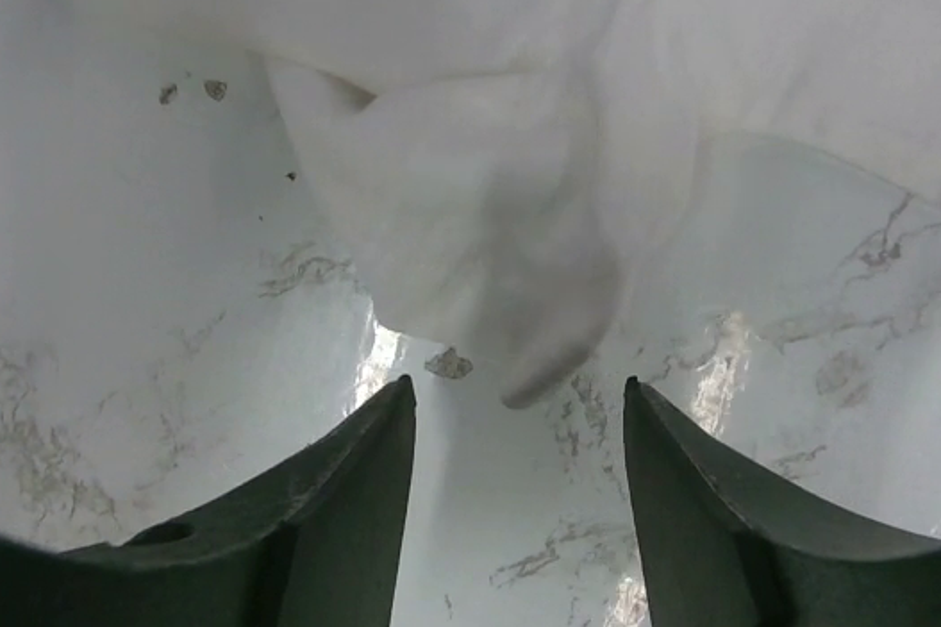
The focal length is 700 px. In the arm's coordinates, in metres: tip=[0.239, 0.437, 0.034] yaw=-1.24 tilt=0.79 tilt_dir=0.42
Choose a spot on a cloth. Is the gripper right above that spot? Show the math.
Cloth: pixel (556, 33)
Where the gripper would land: (524, 385)
Offset right in the picture ≈ 0.008 m
Offset up in the picture ≈ 0.081 m
Picture right, in the arm's axes = (cos(yaw), sin(yaw)) = (cos(-1.24), sin(-1.24)) = (0.325, -0.946)
Picture up, in the arm's axes = (-sin(yaw), cos(yaw)) = (0.946, 0.325)
Move = offset right · picture right + offset up · picture up = 0.008 · (0.325, -0.946) + 0.081 · (0.946, 0.325) = (0.079, 0.019) m
Target = tip + move = (0.239, 0.437) + (0.079, 0.019) = (0.318, 0.456) m
Distance to move = √(0.079² + 0.019²) = 0.081 m
Lined up (within 0.02 m)? 0.081 ≥ 0.02, so no
